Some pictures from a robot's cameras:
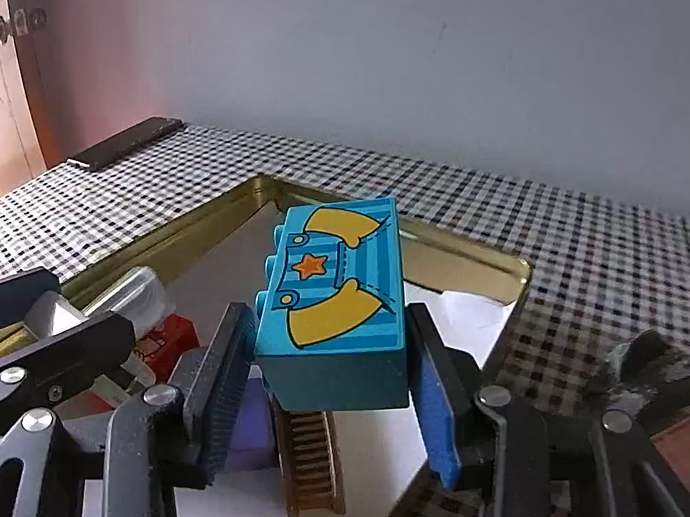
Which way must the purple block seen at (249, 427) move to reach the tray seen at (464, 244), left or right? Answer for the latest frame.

right

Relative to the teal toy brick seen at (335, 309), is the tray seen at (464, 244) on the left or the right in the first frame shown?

right

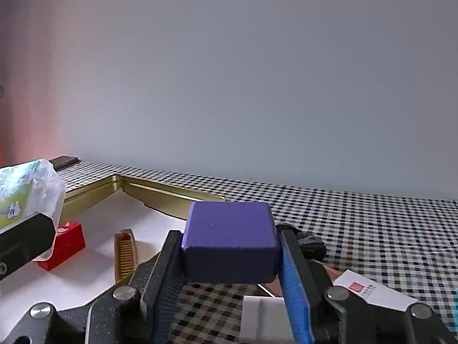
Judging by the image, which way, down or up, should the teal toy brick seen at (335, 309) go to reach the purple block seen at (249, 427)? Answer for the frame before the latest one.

down

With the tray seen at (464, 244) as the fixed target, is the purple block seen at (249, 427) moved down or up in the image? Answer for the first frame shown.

up

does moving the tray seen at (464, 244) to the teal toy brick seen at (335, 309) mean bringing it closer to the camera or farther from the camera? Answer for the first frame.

closer

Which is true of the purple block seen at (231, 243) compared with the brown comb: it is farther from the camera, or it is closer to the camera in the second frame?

closer

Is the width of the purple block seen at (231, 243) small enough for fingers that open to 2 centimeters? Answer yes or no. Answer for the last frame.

no

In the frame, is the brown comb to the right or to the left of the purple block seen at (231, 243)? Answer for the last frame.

left

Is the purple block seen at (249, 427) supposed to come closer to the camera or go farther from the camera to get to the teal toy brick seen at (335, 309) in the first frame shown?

closer

